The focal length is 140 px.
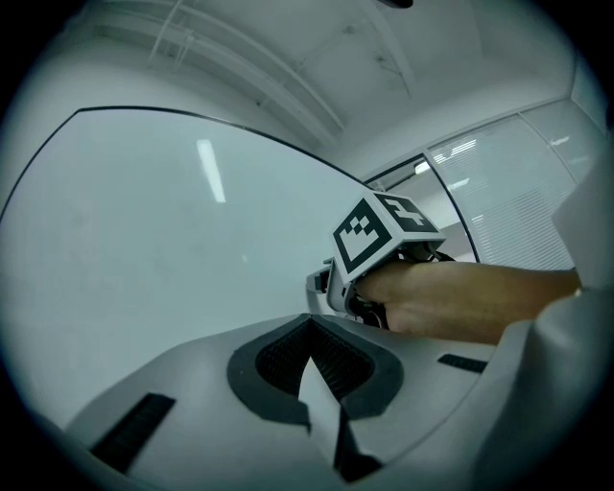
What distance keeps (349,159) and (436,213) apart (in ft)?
7.565

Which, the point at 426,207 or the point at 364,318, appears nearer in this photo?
the point at 364,318

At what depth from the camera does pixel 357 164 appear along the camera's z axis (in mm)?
1488

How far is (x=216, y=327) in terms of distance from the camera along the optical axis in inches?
6.10

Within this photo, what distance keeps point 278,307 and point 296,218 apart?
0.575ft

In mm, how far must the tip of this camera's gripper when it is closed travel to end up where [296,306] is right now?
129

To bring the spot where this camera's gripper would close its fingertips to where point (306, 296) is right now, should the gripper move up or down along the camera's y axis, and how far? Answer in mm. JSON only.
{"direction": "down", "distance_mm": 38}

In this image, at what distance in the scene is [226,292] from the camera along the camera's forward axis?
179 mm

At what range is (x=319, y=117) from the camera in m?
1.608

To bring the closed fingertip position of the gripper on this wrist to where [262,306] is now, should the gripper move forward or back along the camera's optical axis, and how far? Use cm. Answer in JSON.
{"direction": "forward", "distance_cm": 8.9}

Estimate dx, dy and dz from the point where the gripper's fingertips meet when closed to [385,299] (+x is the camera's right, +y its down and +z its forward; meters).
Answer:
(0.057, -0.006, 0.001)

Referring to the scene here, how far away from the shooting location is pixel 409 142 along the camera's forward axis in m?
1.121

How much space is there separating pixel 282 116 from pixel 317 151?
71.9 centimetres

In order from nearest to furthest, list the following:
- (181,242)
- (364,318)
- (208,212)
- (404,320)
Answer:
1. (404,320)
2. (364,318)
3. (181,242)
4. (208,212)

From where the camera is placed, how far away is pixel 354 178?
20.71 inches

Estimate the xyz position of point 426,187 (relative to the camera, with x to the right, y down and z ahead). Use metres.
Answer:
(2.579, -1.252, 2.544)

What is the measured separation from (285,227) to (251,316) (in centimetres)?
16.4

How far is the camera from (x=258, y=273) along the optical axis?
8.40 inches

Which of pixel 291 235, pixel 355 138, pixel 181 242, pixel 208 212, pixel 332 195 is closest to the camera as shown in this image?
pixel 181 242

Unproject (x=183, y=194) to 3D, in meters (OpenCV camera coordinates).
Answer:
(-0.203, -0.082, 0.185)

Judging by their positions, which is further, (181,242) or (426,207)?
(426,207)

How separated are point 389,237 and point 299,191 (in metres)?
0.273

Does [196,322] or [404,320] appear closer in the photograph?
[404,320]

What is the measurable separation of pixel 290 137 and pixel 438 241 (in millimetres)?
2161

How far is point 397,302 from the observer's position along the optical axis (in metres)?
0.103

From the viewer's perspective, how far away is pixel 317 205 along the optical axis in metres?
0.344

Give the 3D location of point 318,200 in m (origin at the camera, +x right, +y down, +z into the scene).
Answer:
(0.025, -0.109, 0.354)
